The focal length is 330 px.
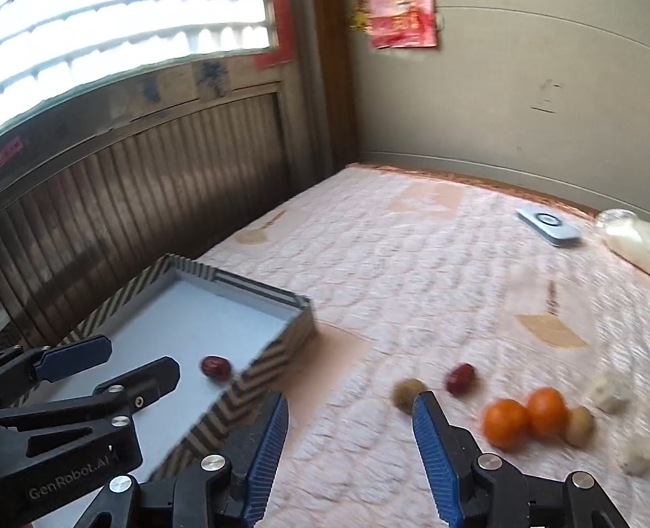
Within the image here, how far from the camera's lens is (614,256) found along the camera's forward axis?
0.32 meters

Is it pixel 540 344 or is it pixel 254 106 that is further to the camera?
pixel 254 106

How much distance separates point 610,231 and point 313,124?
66.4 centimetres

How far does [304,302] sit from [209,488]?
20.9cm

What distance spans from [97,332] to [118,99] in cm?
32.6

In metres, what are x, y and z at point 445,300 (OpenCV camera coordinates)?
(0.114, 0.032, 0.291)

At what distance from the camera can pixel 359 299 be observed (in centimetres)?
30.9

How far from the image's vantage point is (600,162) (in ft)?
1.65

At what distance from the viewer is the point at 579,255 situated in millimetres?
332

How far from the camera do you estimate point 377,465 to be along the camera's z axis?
0.556 feet

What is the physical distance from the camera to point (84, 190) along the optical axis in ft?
1.18

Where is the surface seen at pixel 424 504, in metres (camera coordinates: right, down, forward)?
(0.057, 0.137, 0.143)

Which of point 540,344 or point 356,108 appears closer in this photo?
point 540,344

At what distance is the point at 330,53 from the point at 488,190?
49.9 centimetres

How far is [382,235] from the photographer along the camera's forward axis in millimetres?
410

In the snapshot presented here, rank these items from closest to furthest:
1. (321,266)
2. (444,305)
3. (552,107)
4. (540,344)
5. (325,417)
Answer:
(325,417)
(540,344)
(444,305)
(321,266)
(552,107)

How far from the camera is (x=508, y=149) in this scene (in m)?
0.63

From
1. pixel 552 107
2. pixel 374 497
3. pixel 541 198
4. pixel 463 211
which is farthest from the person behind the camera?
pixel 552 107

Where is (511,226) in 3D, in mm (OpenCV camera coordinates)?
(260, -62, 403)

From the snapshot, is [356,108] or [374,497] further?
[356,108]

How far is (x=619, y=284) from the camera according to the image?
0.28m

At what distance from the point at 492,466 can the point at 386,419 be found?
14.5 cm

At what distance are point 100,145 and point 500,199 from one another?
24.27 inches
